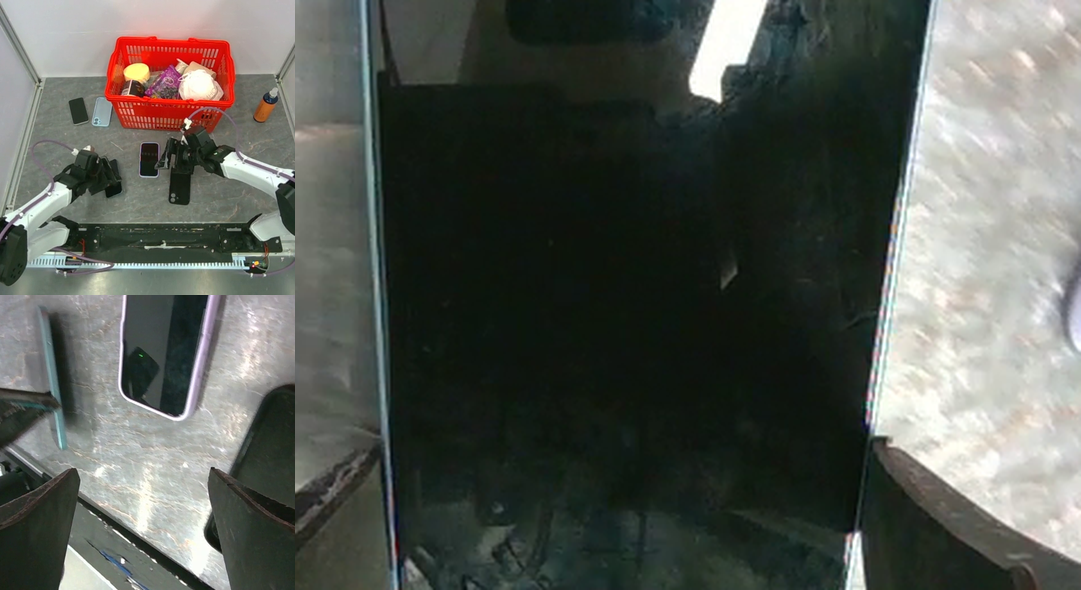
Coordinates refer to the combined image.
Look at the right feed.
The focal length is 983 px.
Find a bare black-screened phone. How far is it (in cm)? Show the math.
Position in the image: (640, 257)
Opposite edges: (377, 283), (887, 283)
Apparent size = 887 - 377 = 510 px
True size ≈ 6.9 cm
Depth = focal length × true size / apparent size = 983 × 6.9 / 510 = 13.3 cm
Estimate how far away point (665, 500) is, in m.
0.143
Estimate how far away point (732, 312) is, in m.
0.134
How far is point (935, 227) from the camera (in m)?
0.184
